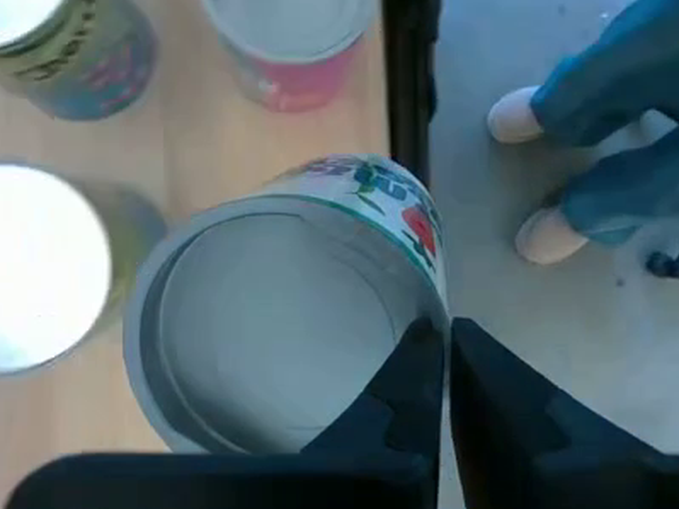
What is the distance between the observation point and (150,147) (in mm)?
280

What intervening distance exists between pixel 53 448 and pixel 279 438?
210 millimetres

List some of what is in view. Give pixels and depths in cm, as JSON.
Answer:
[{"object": "grey-topped can", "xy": [271, 334], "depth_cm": 12.0}, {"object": "pink can", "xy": [290, 12], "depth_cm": 20.2}]

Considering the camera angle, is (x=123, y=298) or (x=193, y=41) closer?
(x=123, y=298)

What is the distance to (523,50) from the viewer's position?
1.216 m

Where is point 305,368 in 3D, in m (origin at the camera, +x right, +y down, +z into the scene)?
(-0.007, 0.025, 0.121)

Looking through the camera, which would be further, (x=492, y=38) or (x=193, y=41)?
(x=492, y=38)

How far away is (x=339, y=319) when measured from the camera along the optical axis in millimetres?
118

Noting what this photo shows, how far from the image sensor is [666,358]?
4.109 feet

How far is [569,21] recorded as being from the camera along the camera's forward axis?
4.005 ft

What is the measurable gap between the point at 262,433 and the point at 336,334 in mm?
27

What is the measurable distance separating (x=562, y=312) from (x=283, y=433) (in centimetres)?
123.2

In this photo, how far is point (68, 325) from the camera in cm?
18.4

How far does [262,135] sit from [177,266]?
180mm

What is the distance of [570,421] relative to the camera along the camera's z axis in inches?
2.50

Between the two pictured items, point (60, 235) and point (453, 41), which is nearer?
point (60, 235)

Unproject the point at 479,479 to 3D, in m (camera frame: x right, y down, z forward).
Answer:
(0.020, 0.031, 0.076)

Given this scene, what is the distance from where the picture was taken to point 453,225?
1.212 metres
